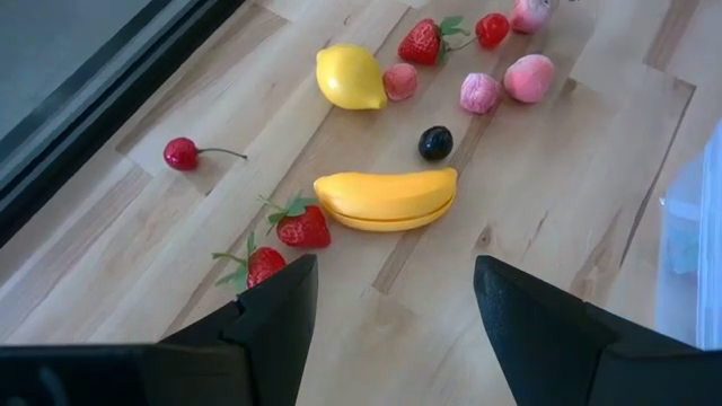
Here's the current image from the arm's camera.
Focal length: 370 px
Does the lemon near (x=346, y=65) measure less than 11 centimeters from side to side? -> yes
Does the dark berry near (x=437, y=140) surpass 1 centimeter in width? -> yes
What's the real length of the banana, longest dimension? -> about 8.7 centimeters
the banana how wide -> about 3.5 centimeters
